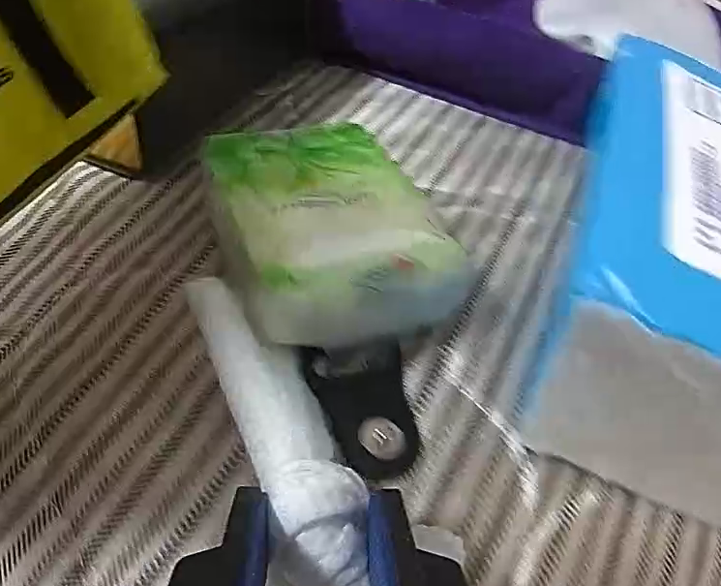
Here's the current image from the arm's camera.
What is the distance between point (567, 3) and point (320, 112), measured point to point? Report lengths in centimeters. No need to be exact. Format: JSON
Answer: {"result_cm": 18}
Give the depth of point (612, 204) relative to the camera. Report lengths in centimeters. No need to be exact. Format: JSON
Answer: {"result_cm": 12}
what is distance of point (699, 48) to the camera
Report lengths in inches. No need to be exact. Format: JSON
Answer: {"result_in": 10}
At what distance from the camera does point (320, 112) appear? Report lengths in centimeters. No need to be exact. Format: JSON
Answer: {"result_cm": 24}
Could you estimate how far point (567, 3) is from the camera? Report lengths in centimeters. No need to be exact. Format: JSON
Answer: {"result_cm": 30}
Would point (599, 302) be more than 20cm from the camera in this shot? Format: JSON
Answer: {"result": false}
